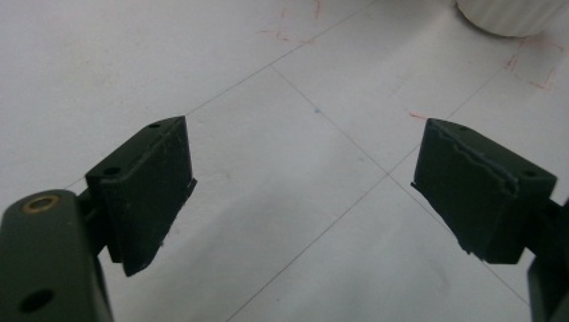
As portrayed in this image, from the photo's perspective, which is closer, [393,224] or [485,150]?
[485,150]

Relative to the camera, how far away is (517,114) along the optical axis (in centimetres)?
16.5

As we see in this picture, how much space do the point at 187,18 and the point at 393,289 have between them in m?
0.20

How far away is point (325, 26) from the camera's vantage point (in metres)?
0.19

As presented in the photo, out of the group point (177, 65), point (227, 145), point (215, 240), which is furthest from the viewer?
point (177, 65)

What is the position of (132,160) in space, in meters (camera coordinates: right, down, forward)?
(-0.037, 0.000, 0.071)

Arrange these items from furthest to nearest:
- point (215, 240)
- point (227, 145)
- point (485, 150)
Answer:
point (227, 145)
point (215, 240)
point (485, 150)

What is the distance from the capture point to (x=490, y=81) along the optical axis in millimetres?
175

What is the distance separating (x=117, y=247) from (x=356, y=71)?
0.501 feet

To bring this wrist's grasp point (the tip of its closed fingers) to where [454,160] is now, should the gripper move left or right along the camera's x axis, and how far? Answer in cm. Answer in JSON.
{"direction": "right", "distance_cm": 4.2}

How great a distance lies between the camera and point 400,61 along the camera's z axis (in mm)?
180

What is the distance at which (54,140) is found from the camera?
0.14m

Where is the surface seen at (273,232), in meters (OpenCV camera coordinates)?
(-0.005, 0.032, 0.130)

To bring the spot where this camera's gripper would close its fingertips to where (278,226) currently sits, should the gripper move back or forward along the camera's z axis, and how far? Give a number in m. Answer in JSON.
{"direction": "forward", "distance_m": 0.023}

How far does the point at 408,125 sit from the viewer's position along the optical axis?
15.9 cm

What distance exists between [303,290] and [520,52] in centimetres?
20.1

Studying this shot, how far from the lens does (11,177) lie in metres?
0.14

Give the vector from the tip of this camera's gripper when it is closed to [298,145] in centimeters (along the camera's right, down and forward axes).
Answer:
(0.2, -0.3, 4.3)

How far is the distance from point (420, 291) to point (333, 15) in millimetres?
172

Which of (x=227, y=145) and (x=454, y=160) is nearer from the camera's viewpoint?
(x=454, y=160)

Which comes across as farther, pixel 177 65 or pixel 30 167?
pixel 177 65

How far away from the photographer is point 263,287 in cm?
11.9

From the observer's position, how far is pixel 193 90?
16.3 centimetres

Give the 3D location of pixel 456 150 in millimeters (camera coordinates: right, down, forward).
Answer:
(46, -3, 78)

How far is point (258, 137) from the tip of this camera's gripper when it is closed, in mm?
48

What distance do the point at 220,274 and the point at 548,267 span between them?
0.10 metres

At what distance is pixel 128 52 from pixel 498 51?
233mm
